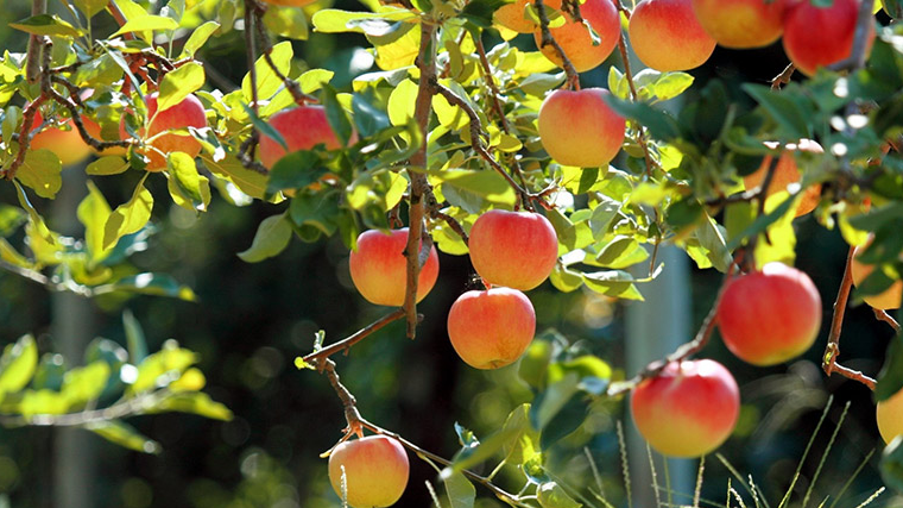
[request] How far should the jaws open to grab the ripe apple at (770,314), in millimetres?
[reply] 82 millimetres.
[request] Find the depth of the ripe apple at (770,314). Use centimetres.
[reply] 128.0 centimetres.
